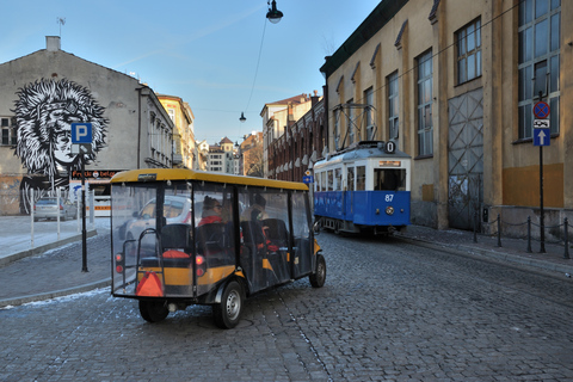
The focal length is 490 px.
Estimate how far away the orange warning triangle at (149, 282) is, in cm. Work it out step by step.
Edge pixels: (136, 288), (162, 288)
Physical span ≈ 30.8 cm
Span in the image = 162 - 136 = 26 px
Distance from the camera = focal length * physical span / span in the image = 490 * 30.8 / 26 = 580.5 cm
